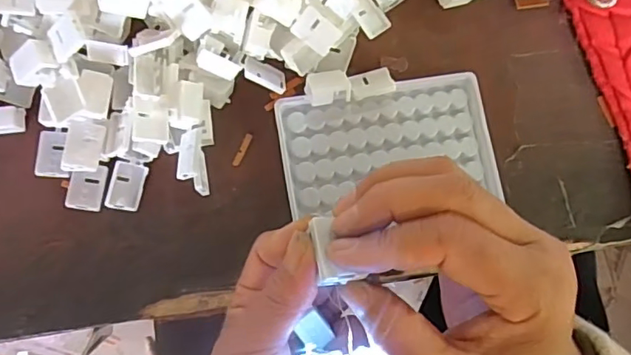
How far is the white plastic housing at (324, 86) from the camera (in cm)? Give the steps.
Endpoints: (304, 88), (351, 88)
True size: about 2.9 cm
Size in pixels = 351 - 304 = 47 px
Focal length: about 530 px
Depth = focal length * true size / size in pixels = 530 * 2.9 / 47 = 32.7 cm
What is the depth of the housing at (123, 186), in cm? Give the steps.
Endpoints: (133, 163), (119, 210)
True size: about 2.9 cm
Size in pixels = sqrt((133 - 119)^2 + (210 - 163)^2) = 49 px
Depth = focal length * true size / size in pixels = 530 * 2.9 / 49 = 31.4 cm
